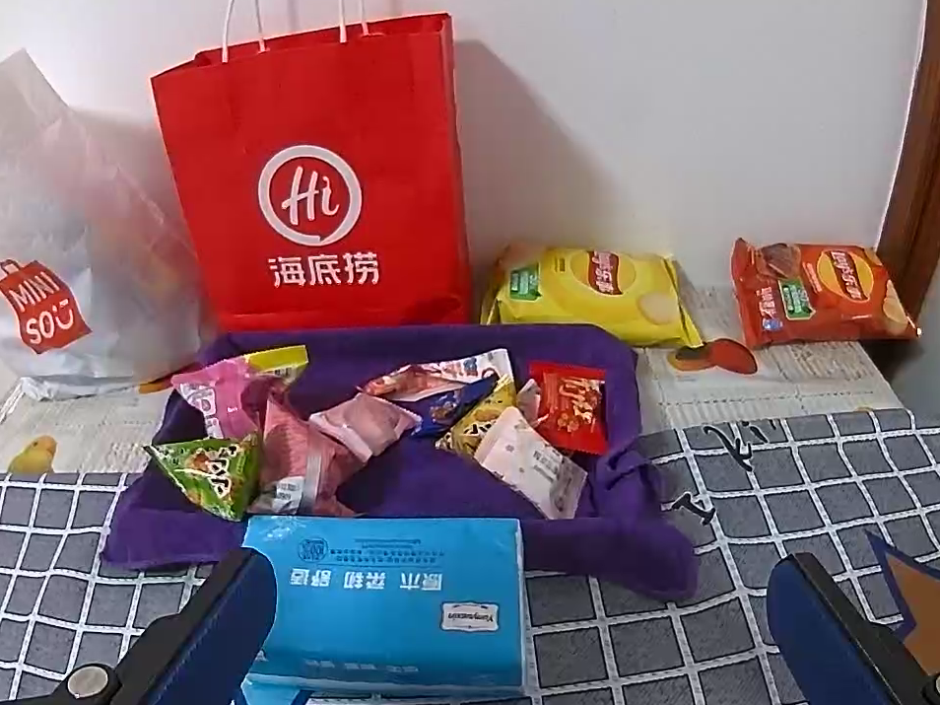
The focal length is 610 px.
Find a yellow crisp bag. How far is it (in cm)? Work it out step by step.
Position in the image: (617, 294)
Edges: (492, 287), (680, 303)
Apparent size = sqrt((680 - 492)^2 + (303 - 287)^2) = 189 px
True size: about 16.7 cm
Distance from the camera = focal length * true size / apparent size = 610 * 16.7 / 189 = 53.9 cm
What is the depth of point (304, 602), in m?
0.269
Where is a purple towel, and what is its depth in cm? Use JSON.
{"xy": [622, 538], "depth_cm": 33.2}
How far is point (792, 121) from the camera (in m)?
0.504
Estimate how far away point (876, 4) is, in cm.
41.8
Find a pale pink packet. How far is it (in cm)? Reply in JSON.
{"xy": [365, 422], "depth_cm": 40.7}
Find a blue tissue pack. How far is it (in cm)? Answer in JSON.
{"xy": [381, 605], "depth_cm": 26.9}
